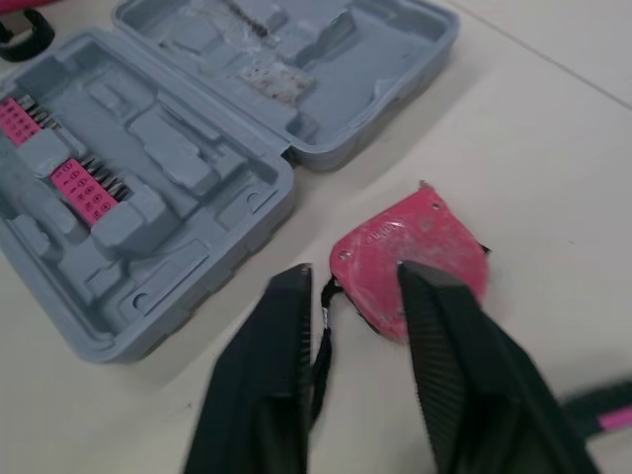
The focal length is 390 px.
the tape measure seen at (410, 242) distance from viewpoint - 16.9 centimetres.
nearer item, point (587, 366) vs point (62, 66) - Point (587, 366).
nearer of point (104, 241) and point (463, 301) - Point (463, 301).
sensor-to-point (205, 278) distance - 17.1 centimetres.
